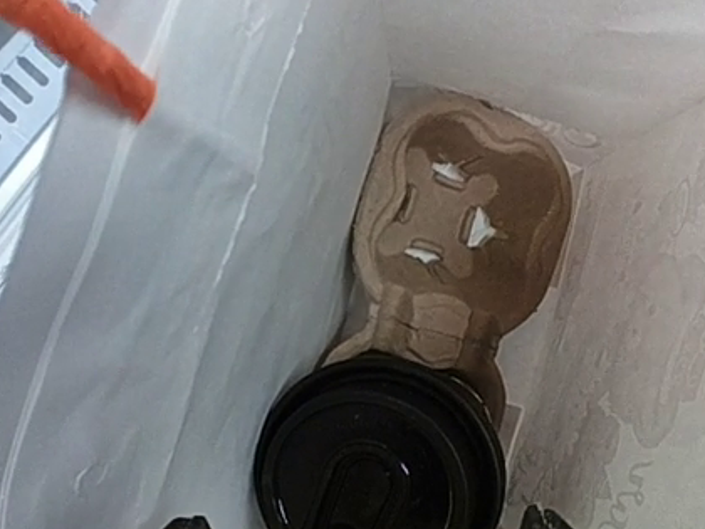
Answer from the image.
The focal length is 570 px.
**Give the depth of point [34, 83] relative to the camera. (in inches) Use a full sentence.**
Looking through the camera, point [34, 83] is about 8.5 in away.

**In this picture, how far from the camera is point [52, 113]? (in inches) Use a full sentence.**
Along the camera's viewing axis, point [52, 113] is 8.8 in out.

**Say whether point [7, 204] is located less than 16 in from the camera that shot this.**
yes

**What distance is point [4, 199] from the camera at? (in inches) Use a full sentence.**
From the lens, point [4, 199] is about 8.6 in away.

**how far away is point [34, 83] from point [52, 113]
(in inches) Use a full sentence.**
Measured in 3D, the distance from point [52, 113] to point [34, 83] is 0.7 in.

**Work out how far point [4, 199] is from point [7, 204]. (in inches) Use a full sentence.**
Measured point to point, point [4, 199] and point [7, 204] are 0.1 in apart.

